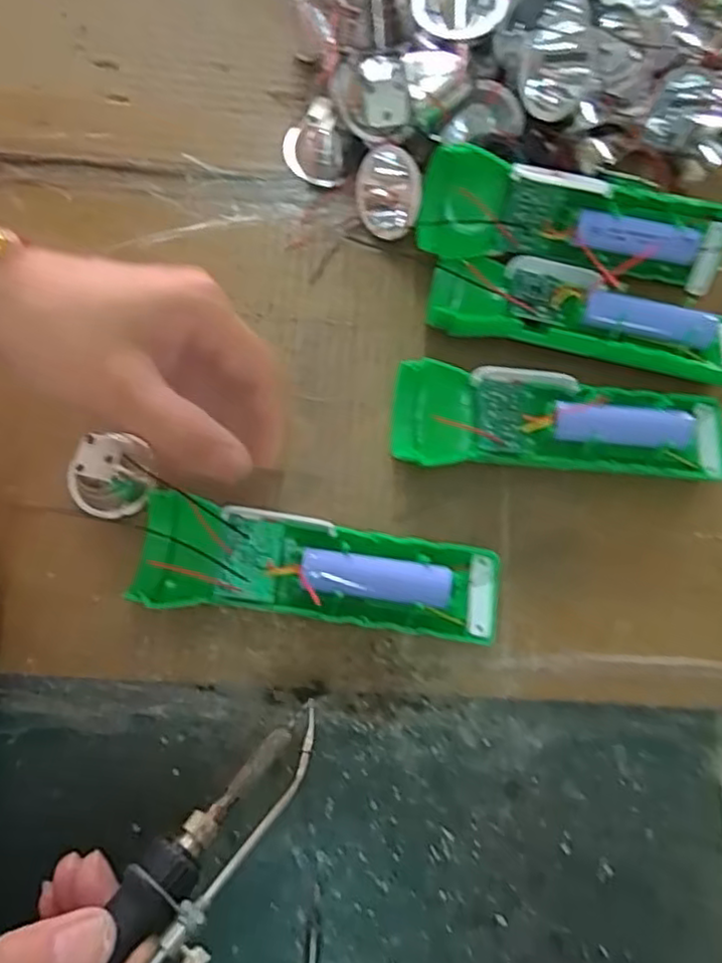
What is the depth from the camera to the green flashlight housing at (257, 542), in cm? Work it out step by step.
Edge pixels: (143, 546), (497, 586)
True span across the view ≈ 15.8 cm
Span in pixels = sqrt((497 - 143)^2 + (586 - 546)^2) = 356 px
Focal length ≈ 660 px
Depth = focal length * true span / span in pixels = 660 * 15.8 / 356 = 29.3 cm
